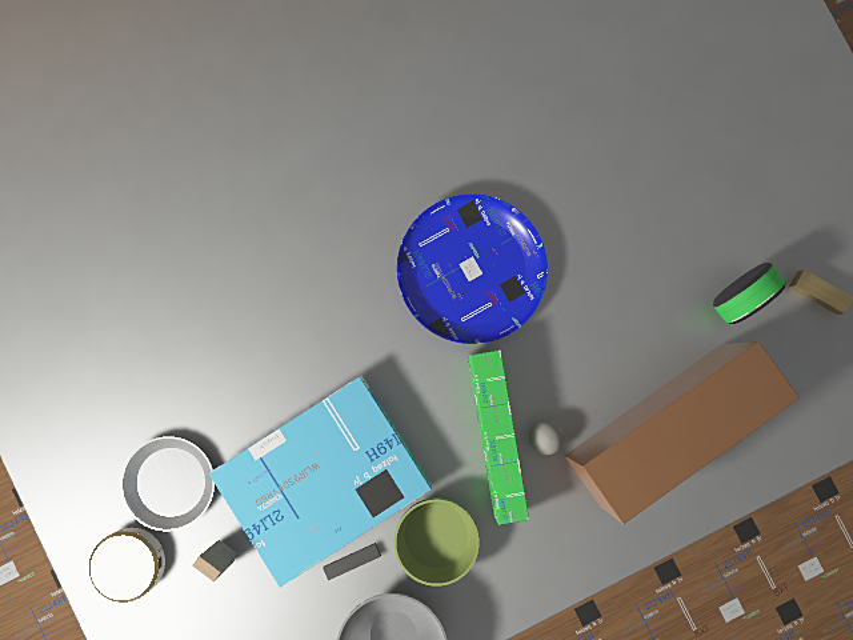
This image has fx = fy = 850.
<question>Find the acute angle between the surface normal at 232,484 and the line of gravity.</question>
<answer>Approximately 0°.</answer>
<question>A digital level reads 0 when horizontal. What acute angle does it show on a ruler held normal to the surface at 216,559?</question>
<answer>Approximately 1°.</answer>
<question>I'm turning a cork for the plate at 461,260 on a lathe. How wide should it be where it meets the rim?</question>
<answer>Approximately 19 cm.</answer>
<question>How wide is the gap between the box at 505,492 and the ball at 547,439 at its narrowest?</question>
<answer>Approximately 2 cm.</answer>
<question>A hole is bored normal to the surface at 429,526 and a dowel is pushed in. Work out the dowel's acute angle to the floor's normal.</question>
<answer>Approximately 0°.</answer>
